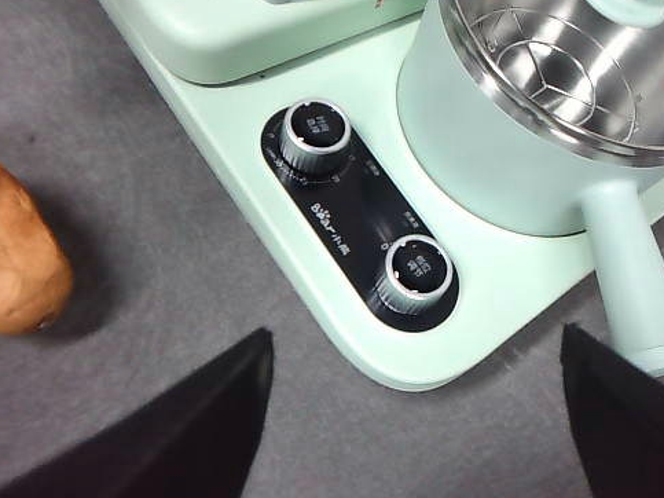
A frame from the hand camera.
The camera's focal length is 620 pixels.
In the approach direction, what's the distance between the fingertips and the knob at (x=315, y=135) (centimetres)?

The knob at (x=315, y=135) is 18.8 cm ahead.

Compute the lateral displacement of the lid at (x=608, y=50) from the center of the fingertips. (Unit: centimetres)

About 10.2 cm right, I think.

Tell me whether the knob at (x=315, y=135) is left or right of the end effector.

Left, I think.

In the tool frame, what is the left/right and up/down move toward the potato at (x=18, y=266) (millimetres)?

It's 169 mm left and 50 mm down.

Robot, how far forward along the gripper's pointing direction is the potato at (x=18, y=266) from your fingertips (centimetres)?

The potato at (x=18, y=266): 13.2 cm.

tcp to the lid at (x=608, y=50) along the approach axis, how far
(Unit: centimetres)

23.5 cm along the approach axis.

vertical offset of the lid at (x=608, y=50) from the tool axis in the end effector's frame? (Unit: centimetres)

Move 2.6 cm up.

